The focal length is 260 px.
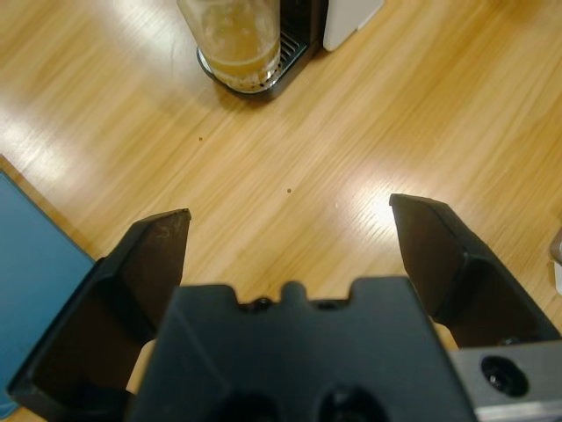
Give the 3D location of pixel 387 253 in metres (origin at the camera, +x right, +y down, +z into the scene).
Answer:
(0.090, 0.023, 0.234)

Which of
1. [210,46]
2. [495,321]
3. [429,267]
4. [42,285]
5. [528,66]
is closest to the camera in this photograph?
[495,321]

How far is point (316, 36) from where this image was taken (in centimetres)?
22.9

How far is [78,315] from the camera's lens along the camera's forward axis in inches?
2.48

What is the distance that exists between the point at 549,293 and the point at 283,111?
0.293 m

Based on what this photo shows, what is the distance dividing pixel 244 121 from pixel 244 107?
14 millimetres

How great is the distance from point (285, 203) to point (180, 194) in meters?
0.098

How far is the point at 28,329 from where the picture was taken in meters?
0.226

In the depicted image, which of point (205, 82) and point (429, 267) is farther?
point (205, 82)

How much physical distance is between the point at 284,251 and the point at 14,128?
0.296m

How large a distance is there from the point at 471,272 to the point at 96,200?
0.287 meters

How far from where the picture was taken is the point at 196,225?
23.9 centimetres

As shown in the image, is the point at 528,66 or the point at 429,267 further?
the point at 528,66

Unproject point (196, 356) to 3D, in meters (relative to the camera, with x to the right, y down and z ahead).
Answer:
(-0.016, 0.022, 0.045)

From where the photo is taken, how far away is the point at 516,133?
0.246 m

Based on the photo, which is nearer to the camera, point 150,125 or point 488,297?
point 488,297

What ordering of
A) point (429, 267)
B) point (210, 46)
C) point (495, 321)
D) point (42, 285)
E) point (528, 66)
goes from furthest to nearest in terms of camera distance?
point (528, 66), point (42, 285), point (210, 46), point (429, 267), point (495, 321)

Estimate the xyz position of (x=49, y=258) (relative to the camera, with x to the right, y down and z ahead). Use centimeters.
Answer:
(-21.6, 2.8, 23.4)

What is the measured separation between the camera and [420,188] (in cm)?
24.1

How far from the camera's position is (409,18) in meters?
0.262

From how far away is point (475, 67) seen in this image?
0.836 ft

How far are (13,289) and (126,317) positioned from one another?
253 millimetres

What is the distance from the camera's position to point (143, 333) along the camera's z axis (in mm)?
86
